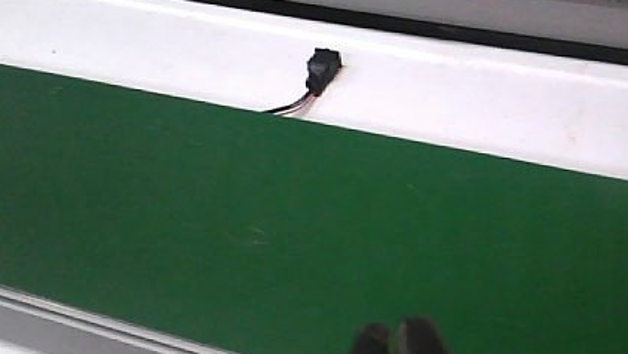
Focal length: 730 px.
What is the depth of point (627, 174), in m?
0.468
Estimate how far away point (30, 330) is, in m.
0.434
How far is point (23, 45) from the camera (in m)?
0.627
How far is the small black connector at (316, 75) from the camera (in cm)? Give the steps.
Actual span ≈ 3.7 cm
Opposite edges: (307, 90), (333, 51)
Span in pixels = √((333 − 307)² + (90 − 51)²) = 47 px
Depth = focal length × actual span ÷ span in pixels = 730 × 3.7 ÷ 47 = 57.5 cm
